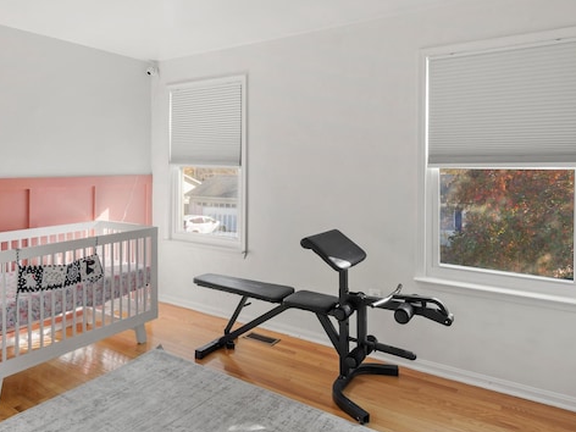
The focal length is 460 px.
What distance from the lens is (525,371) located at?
2745 mm

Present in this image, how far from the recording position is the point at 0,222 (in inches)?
124

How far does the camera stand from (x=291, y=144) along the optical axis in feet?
11.4

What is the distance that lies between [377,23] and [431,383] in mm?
2336

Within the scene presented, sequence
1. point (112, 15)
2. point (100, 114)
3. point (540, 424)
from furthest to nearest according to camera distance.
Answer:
1. point (100, 114)
2. point (112, 15)
3. point (540, 424)

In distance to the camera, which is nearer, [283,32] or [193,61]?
[283,32]

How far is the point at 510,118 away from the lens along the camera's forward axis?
2712mm

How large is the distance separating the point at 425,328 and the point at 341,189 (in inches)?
42.4

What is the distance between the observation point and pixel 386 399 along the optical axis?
2660 mm

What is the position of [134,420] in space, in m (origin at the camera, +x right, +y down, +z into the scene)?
(-0.79, 1.05, 2.34)

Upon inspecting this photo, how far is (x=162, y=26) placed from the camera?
3196mm

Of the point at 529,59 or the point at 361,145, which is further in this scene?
the point at 361,145

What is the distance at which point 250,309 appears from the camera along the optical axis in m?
3.78

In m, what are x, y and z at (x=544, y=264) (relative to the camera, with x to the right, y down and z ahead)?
(1.48, 0.28, 2.75)

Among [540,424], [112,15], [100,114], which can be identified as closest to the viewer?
[540,424]

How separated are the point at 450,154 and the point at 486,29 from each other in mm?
752

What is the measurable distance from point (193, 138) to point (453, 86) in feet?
7.30

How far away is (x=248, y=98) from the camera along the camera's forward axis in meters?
3.66

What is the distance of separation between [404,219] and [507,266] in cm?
66

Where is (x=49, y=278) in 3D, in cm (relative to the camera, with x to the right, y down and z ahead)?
(-144, 38, 269)

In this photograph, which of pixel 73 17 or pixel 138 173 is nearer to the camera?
pixel 73 17

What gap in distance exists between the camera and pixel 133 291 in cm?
328

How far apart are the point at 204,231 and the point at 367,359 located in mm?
1845
